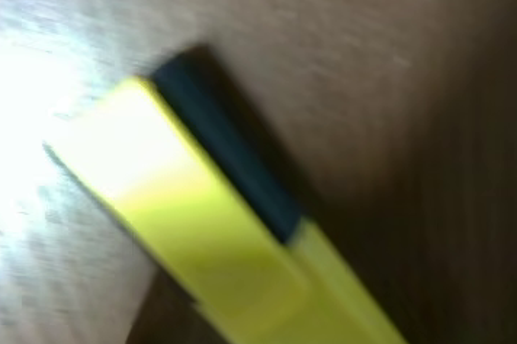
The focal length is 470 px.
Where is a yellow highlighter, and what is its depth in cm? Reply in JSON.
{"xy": [153, 150], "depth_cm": 6.4}
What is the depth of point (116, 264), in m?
0.089
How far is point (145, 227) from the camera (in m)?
0.068
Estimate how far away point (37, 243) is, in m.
0.086
